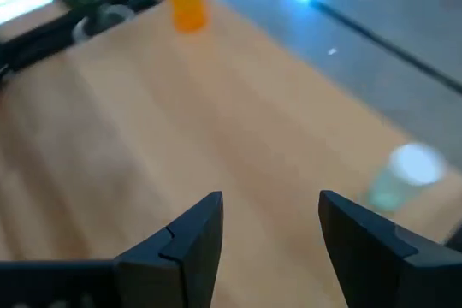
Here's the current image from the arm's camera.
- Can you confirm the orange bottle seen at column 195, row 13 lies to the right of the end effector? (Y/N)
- N.
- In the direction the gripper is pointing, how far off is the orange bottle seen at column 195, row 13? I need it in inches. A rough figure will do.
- 10 in.
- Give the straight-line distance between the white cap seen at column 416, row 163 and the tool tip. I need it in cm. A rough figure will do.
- 10 cm.
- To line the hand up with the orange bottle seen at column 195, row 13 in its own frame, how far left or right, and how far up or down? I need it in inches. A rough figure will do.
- 3 in to the left, 4 in up.
